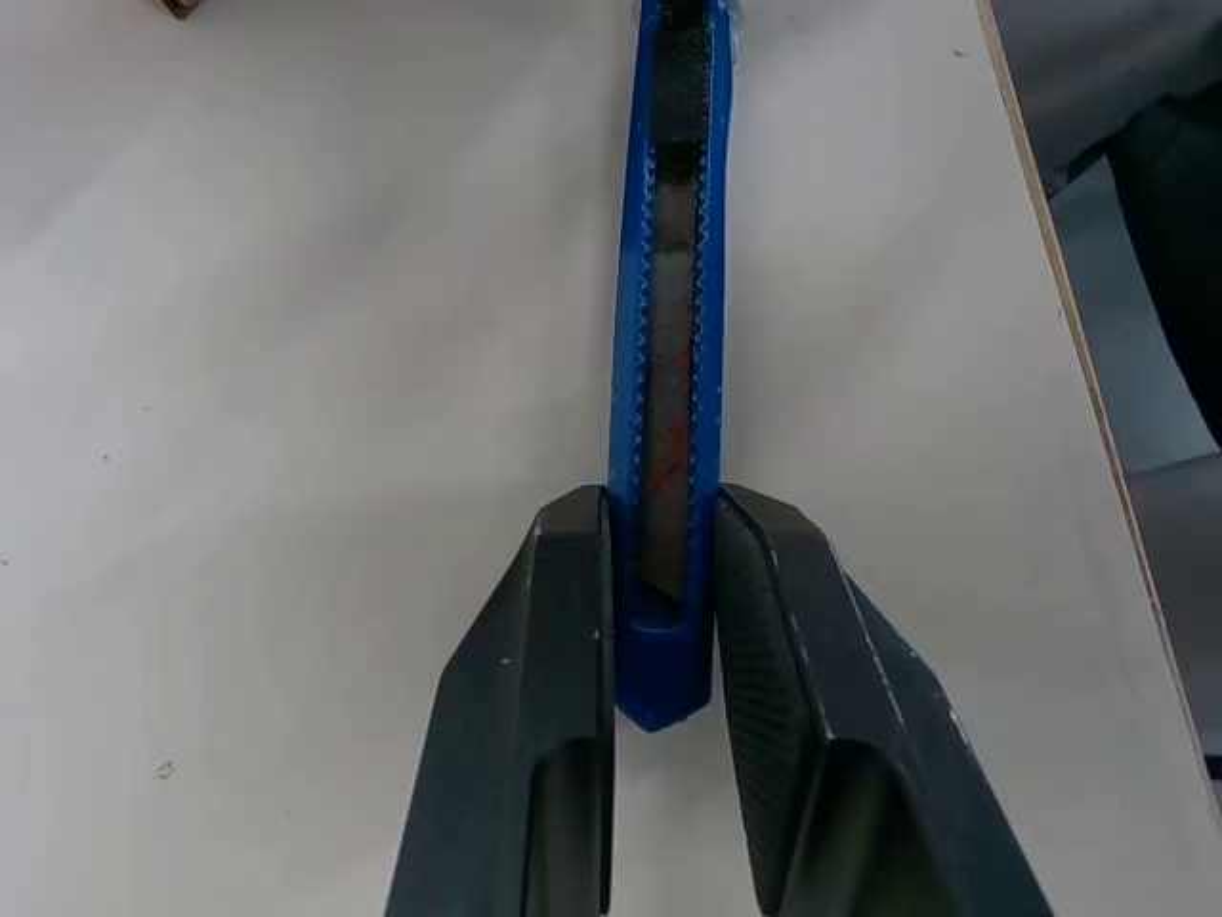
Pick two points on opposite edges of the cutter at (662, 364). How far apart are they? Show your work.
Physical size ≈ 1.5 cm
Endpoints: (612, 362), (723, 367)
Size in pixels = √((723 - 612)² + (367 - 362)²) = 111 px
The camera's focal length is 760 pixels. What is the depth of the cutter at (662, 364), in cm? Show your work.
Depth = focal length · physical size / size in pixels = 760 · 1.5 / 111 = 10.3 cm
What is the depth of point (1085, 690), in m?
0.10
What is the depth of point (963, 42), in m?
0.12
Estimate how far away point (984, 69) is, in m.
0.12
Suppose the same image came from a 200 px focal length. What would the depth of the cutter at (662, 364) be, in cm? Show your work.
Depth = focal length · physical size / size in pixels = 200 · 1.5 / 111 = 2.7 cm
